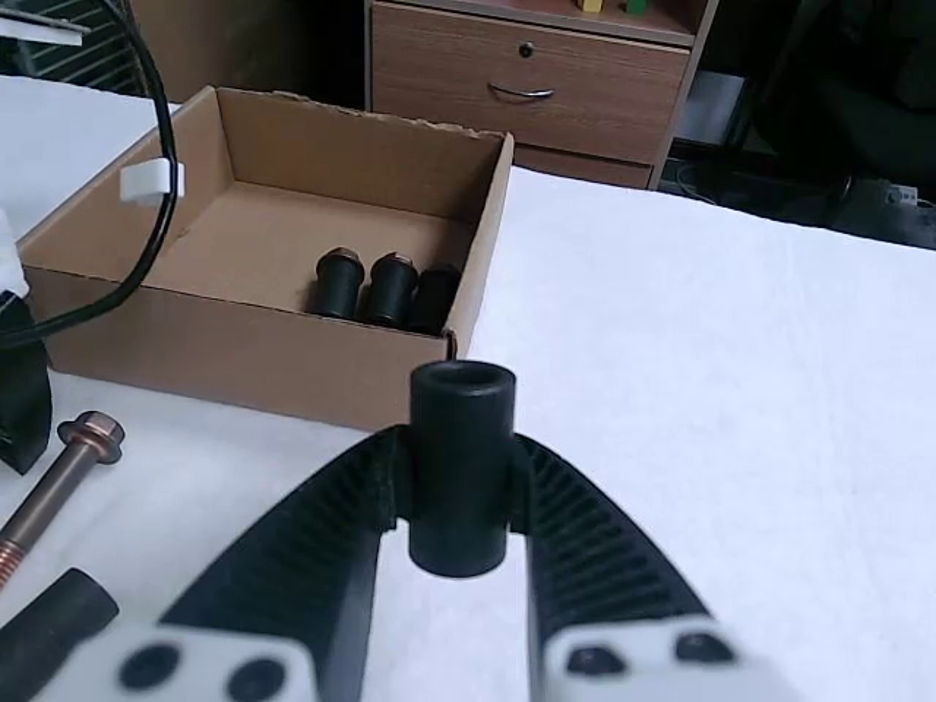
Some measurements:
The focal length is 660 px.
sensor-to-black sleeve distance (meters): 0.119
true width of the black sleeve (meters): 0.020
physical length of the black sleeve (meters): 0.042
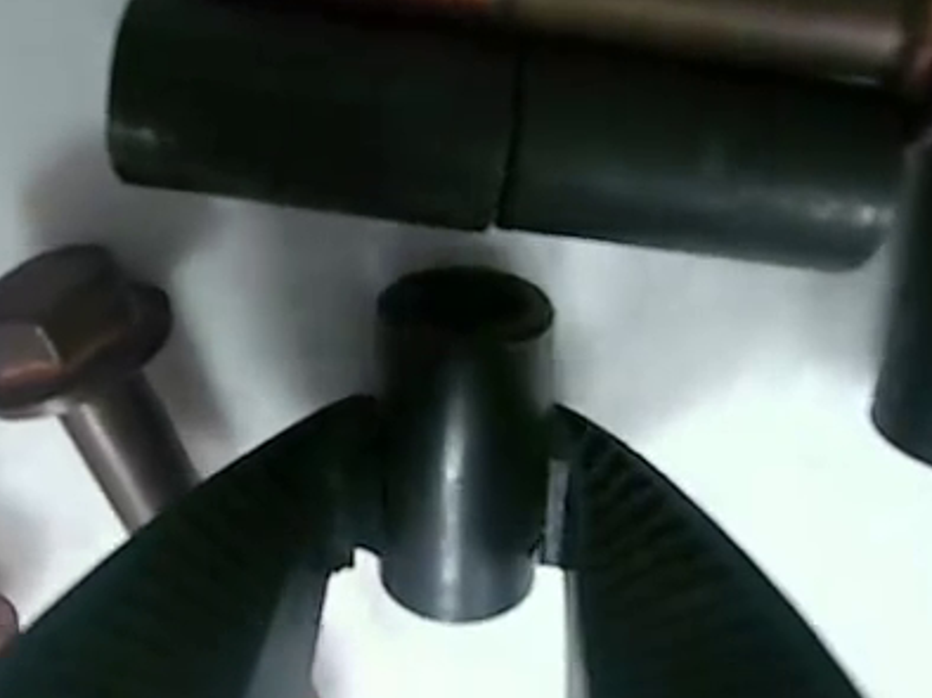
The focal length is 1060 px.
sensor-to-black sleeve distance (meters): 0.105
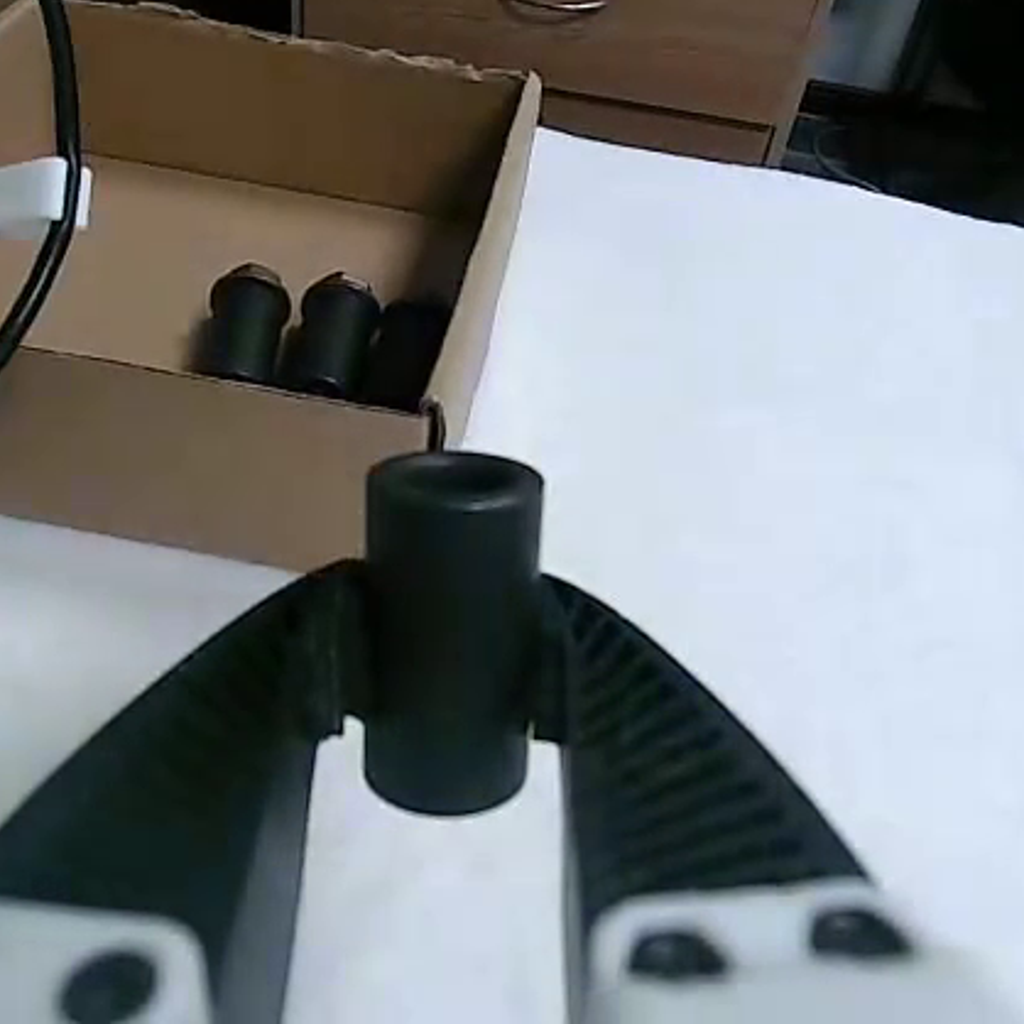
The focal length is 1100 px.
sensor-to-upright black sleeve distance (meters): 0.119
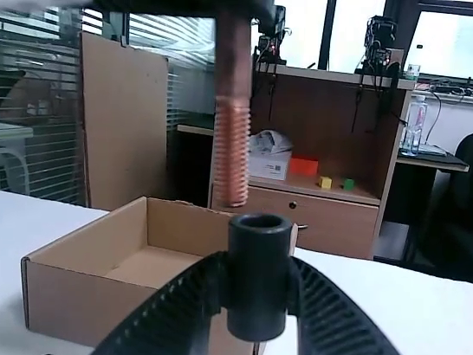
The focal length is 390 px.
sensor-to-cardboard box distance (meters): 0.236
